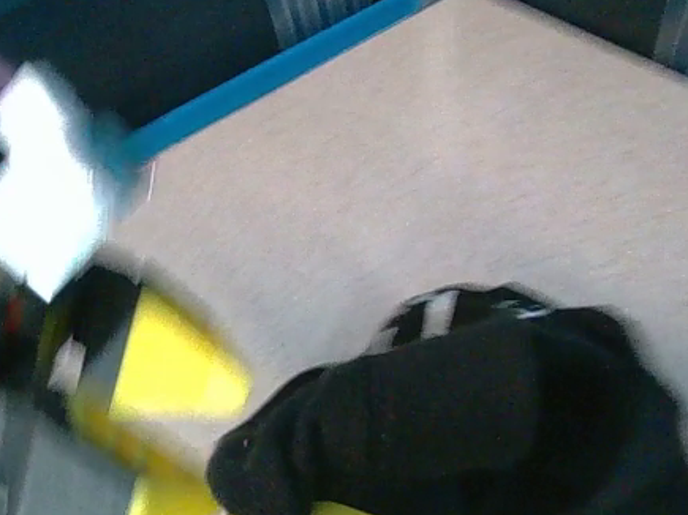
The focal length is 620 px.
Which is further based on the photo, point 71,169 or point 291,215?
point 291,215

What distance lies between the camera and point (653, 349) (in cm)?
42.4

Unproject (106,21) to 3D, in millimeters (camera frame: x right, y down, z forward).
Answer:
(-246, -245, 639)

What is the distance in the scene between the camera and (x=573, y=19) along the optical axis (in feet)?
2.229

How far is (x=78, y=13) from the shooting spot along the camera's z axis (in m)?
0.620

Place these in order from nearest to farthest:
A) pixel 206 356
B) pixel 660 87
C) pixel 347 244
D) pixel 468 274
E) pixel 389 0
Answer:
pixel 206 356
pixel 468 274
pixel 347 244
pixel 660 87
pixel 389 0

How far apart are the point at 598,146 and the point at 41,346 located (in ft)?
1.631

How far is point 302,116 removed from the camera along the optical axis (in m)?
0.666

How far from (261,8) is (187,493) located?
65.8 cm

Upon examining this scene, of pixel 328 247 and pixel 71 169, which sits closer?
pixel 71 169

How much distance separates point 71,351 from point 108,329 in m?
0.021

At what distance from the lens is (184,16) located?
0.684 meters

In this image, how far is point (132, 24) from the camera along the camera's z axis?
0.656 m

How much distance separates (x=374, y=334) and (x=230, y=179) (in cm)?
24.3

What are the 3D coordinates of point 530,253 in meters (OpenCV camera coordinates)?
(0.144, -0.002, 0.495)

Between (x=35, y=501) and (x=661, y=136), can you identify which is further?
(x=661, y=136)

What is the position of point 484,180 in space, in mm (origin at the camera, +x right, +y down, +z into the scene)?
(121, -66, 556)

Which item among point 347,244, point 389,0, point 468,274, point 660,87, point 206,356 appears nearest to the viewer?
point 206,356

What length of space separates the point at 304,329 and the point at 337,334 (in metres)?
0.027

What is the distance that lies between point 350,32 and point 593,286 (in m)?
0.466

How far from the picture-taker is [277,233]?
21.95 inches

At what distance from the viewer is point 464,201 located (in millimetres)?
543

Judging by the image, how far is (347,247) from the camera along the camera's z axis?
0.532 meters
